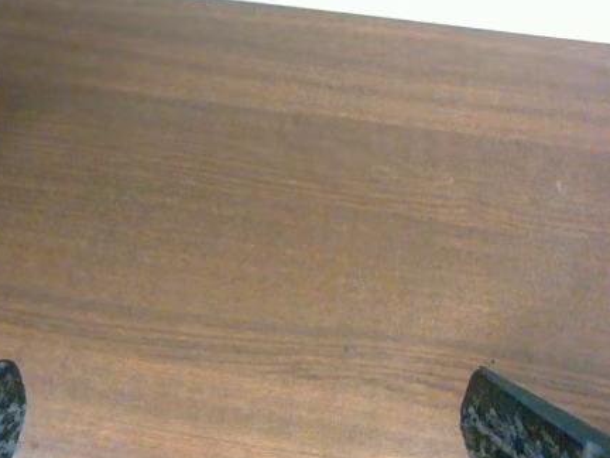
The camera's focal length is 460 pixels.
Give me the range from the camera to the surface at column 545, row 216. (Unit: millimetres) 496 mm
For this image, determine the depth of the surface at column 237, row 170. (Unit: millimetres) 478 mm
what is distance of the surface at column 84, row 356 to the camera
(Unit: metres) 0.40 m
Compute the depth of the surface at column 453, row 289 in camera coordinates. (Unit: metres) 0.46 m
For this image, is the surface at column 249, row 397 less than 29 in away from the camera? yep
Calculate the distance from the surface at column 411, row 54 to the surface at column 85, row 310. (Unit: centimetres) 45 cm
